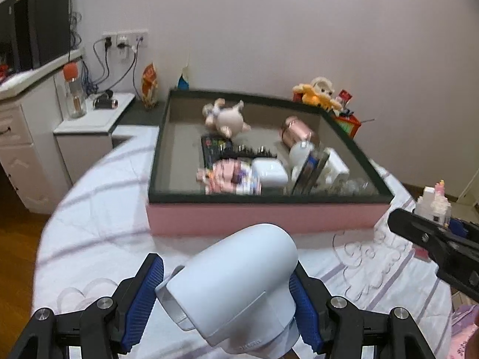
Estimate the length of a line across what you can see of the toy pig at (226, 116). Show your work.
True size: about 5.5 cm
Edge pixels: (204, 123), (241, 113)
Size in the image = sqrt((241 - 204)^2 + (123 - 113)^2) = 38 px
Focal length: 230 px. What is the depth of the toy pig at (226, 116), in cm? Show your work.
Distance from the camera = focal length * true size / size in the image = 230 * 5.5 / 38 = 33.3 cm
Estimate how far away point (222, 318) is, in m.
0.07
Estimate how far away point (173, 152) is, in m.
0.30
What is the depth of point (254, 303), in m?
0.08
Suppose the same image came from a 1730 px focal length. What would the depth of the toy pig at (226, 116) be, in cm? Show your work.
Distance from the camera = focal length * true size / size in the image = 1730 * 5.5 / 38 = 250.4 cm
